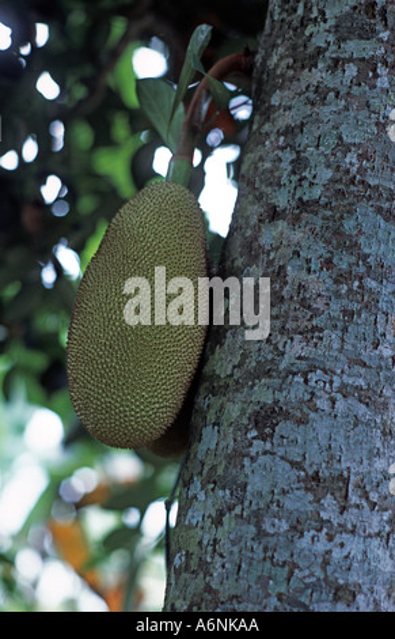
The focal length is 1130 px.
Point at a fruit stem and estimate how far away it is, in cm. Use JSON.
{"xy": [200, 114], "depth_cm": 179.1}
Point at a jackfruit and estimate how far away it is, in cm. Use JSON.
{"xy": [137, 354], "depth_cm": 149.3}
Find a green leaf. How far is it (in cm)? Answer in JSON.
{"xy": [189, 60], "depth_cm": 165.8}
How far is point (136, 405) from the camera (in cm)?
148.7
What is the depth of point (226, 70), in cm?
174.9
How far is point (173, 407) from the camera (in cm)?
149.3
